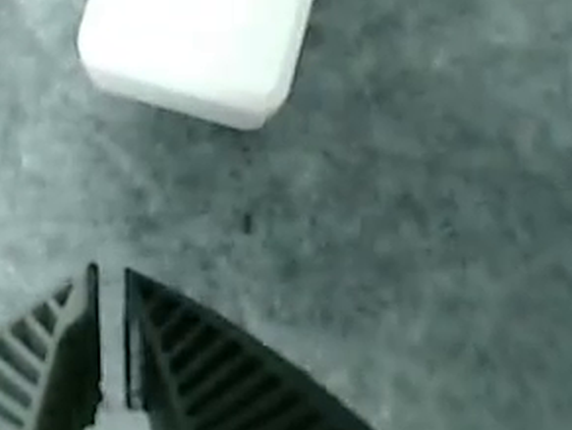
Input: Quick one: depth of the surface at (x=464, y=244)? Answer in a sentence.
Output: That's 148 mm.
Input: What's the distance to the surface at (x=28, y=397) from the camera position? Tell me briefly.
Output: 95 mm, roughly.
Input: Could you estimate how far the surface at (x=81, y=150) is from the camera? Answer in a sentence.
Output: The surface at (x=81, y=150) sits about 141 mm away.
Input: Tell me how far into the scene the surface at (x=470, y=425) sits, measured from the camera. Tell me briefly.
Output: Somewhere near 151 mm.
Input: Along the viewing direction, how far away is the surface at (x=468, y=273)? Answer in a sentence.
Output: The depth is 149 mm.
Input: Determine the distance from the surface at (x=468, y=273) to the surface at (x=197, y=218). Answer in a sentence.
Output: I'd say 45 mm.
